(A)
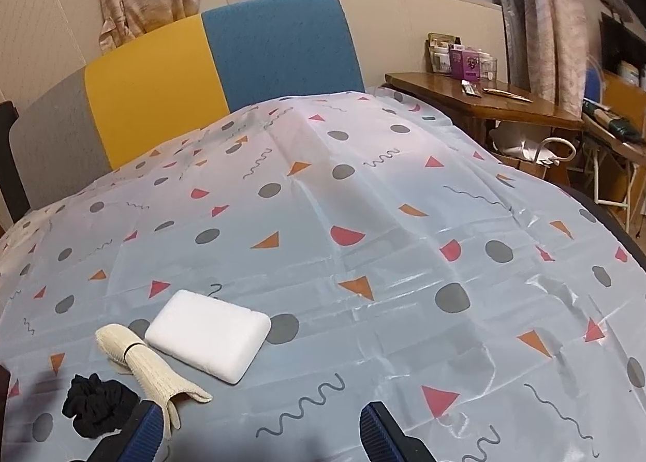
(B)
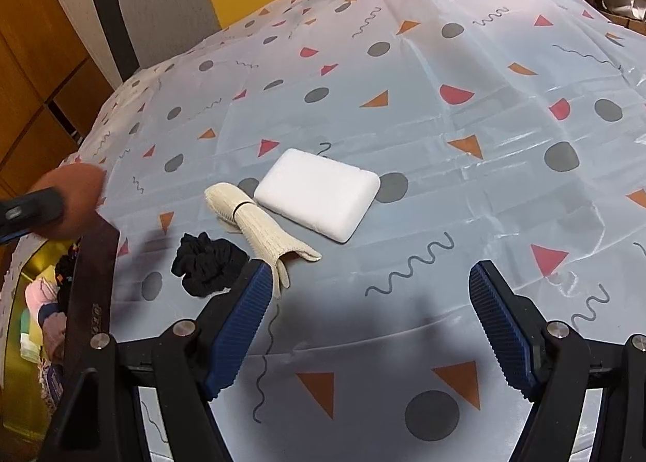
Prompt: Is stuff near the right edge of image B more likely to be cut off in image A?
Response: no

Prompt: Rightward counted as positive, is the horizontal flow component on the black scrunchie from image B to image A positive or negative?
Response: negative

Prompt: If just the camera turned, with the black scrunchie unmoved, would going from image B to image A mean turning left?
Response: no

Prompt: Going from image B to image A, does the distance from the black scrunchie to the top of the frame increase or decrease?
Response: increase

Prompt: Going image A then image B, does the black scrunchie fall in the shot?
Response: no

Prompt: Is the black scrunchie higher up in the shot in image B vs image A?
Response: yes

